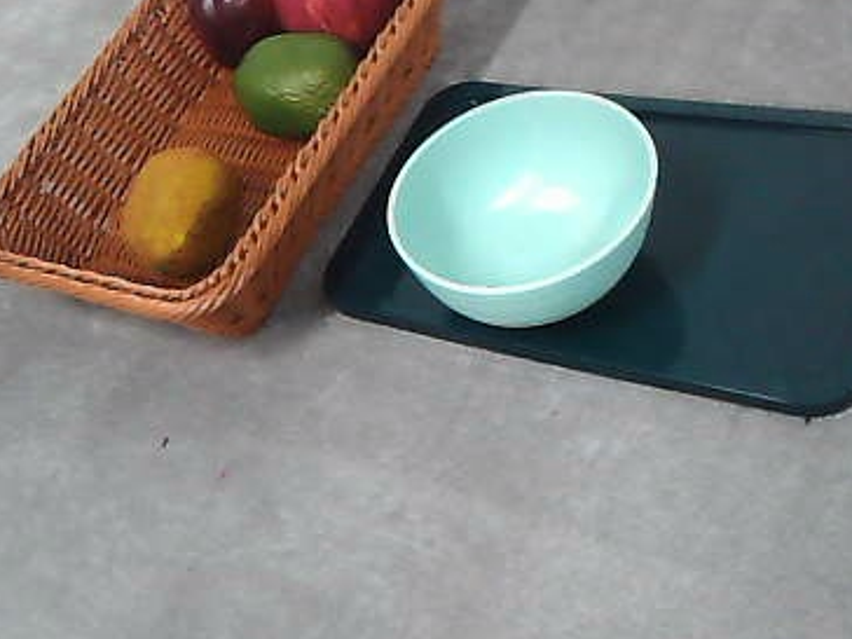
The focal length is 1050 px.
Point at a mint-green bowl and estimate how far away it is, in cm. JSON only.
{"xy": [523, 207], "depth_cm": 52.1}
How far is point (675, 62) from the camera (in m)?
0.560
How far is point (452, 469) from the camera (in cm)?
47.2
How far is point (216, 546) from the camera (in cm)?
48.9
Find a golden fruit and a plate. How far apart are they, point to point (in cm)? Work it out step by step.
Golden fruit: pixel (181, 211), depth ≈ 54.1 cm
Plate: pixel (801, 232), depth ≈ 47.3 cm
Offset across the image ≈ 29.1 cm
Depth offset = 54.1 - 47.3 = 6.8 cm
Total distance = √(offset across the image² + depth offset²) = √(29.1² + 6.8²) = 29.9 cm
